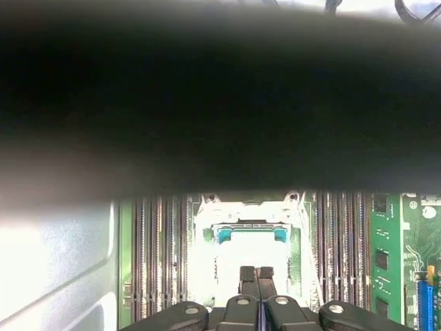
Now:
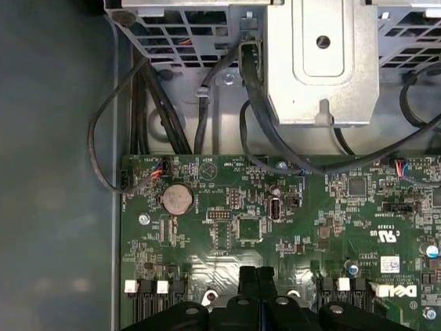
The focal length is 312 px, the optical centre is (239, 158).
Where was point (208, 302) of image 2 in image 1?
[208, 202]
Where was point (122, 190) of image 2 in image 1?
hidden
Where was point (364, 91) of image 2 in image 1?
out of view
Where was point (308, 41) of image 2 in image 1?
out of view
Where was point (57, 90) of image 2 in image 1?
out of view
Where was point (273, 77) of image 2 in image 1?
out of view
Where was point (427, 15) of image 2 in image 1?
out of view
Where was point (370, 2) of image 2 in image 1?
out of view
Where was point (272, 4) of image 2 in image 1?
out of view
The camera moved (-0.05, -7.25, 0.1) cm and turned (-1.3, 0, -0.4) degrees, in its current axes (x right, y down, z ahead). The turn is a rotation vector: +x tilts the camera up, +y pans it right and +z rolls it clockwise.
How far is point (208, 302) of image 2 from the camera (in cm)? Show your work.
In image 1: (208, 202)
Lens distortion: small
With the camera's turn undone = (208, 202) rotated by (1.3, 0, 0.4) degrees = (208, 195)
Shift in y = 195 - 302 = -107 px
Pixels from centre = 195 - 158 = 37 px
Depth = (focal length * move down - pixels from centre * move ahead) / shift = (312 * (-7.25) - 37 * 0.1) / (-107) = (-2262 - 3.7) / (-107) = -2265.7 / (-107) = 21.2 cm
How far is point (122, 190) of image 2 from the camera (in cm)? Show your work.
In image 1: hidden, so can't triangulate
Depth by eye ≈ 19.6 cm
